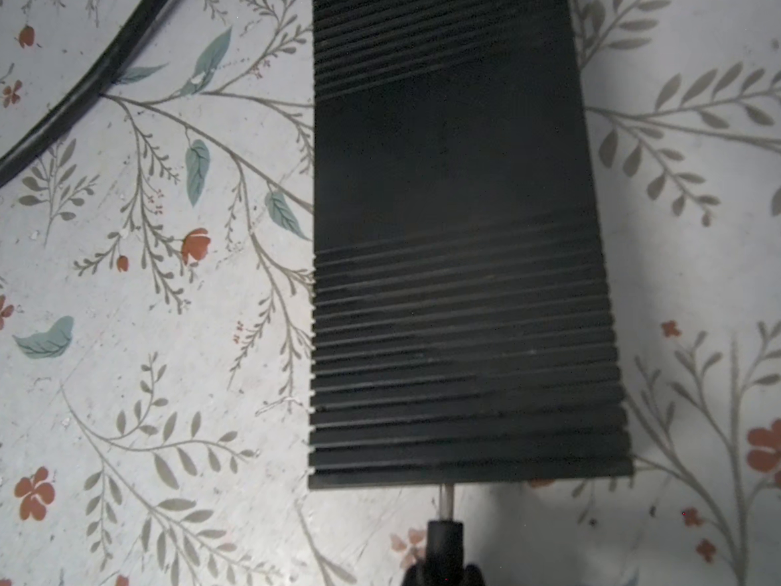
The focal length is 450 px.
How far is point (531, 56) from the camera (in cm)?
9.9
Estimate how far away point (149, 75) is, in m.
0.17
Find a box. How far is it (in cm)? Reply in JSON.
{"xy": [452, 223], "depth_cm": 9.7}
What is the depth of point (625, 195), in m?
0.12
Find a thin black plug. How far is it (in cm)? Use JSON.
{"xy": [444, 541], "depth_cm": 8.9}
